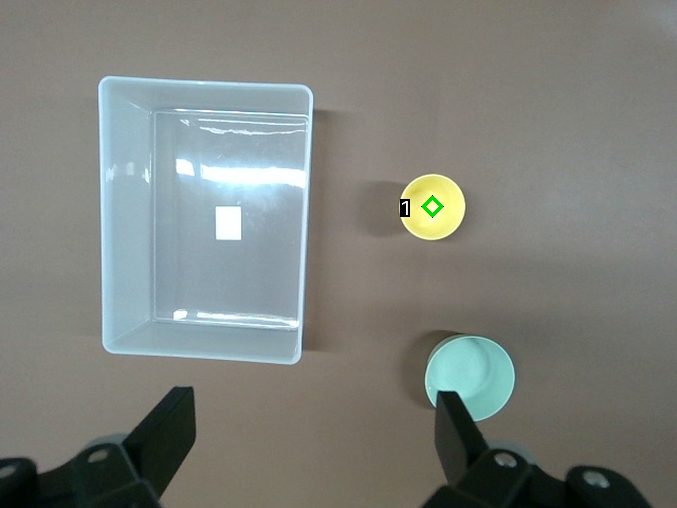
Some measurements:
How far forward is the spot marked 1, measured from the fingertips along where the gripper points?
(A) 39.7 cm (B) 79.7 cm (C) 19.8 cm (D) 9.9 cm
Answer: A
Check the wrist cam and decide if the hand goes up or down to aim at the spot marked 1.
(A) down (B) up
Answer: B
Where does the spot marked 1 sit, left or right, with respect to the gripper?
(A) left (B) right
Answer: B
